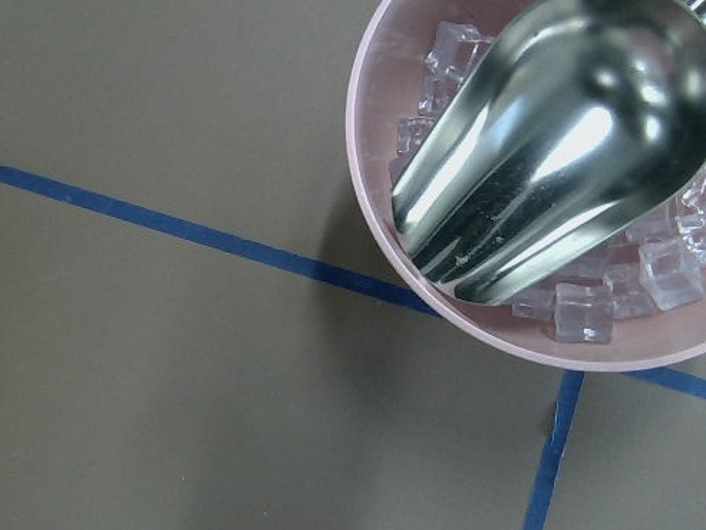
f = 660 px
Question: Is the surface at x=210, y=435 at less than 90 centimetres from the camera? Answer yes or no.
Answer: yes

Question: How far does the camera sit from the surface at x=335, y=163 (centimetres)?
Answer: approx. 37.0 centimetres

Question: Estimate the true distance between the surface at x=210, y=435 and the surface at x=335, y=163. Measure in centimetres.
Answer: approx. 16.2 centimetres

